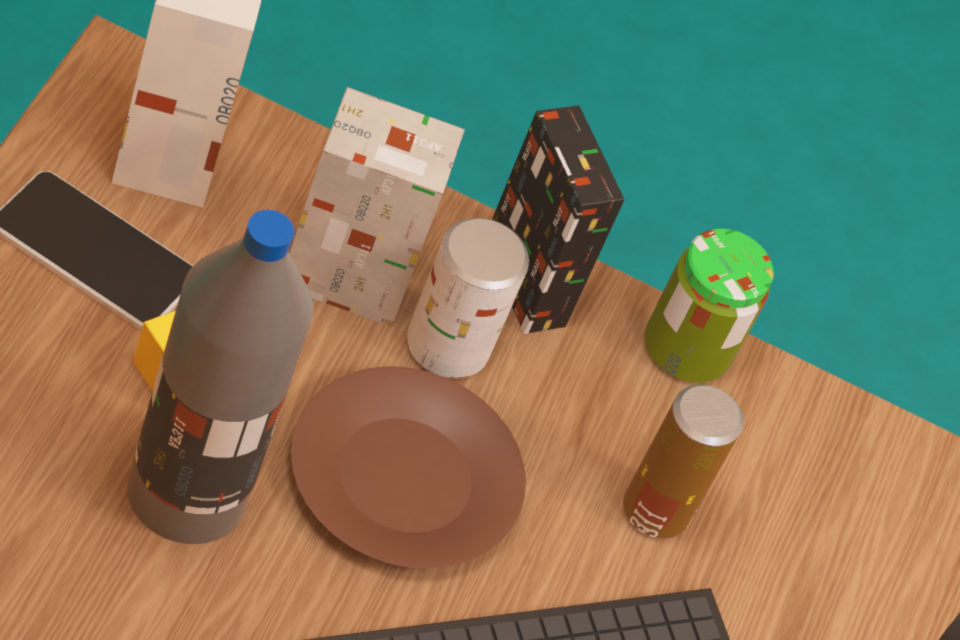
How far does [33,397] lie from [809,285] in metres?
1.507

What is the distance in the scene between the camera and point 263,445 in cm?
202.1

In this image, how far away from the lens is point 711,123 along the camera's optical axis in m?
3.571

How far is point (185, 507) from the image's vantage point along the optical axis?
2051 mm

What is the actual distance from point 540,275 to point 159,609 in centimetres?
40.3

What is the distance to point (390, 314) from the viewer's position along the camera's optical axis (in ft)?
7.342

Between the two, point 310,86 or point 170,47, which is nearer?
point 170,47

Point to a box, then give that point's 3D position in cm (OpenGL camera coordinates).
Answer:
(372,204), at (-7.9, 8.4, -214.8)

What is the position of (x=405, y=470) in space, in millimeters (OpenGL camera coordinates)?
(-55, -111, -2168)

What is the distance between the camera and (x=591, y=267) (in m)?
2.231

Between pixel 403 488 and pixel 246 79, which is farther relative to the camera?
pixel 246 79

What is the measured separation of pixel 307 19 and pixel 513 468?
4.675 ft

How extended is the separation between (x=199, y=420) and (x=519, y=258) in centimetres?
31.0

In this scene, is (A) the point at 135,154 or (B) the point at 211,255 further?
(A) the point at 135,154

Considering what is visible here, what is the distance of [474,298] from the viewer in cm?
215.0

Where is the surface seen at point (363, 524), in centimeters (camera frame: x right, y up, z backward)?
(-8.4, -14.8, -212.4)

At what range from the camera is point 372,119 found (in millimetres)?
2146

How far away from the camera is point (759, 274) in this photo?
7.295 ft
